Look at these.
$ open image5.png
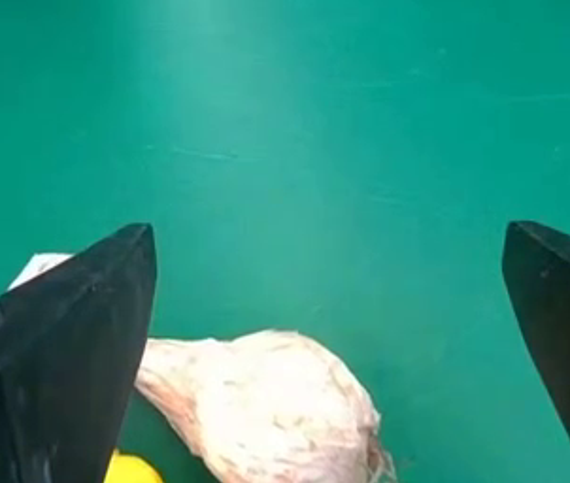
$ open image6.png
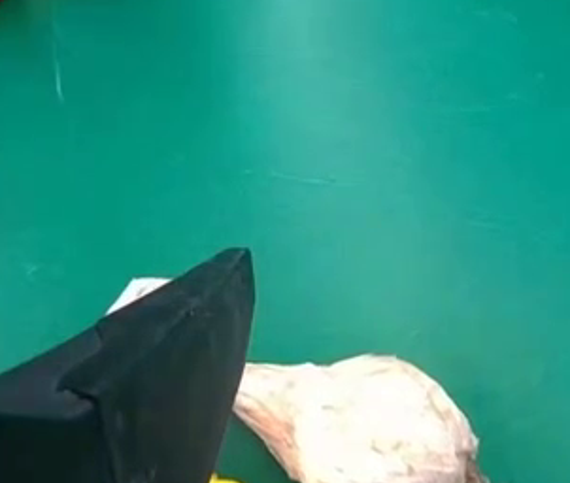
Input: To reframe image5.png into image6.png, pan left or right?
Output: Left.
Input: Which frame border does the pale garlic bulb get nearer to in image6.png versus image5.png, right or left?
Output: Right.
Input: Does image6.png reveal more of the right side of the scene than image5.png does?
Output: No.
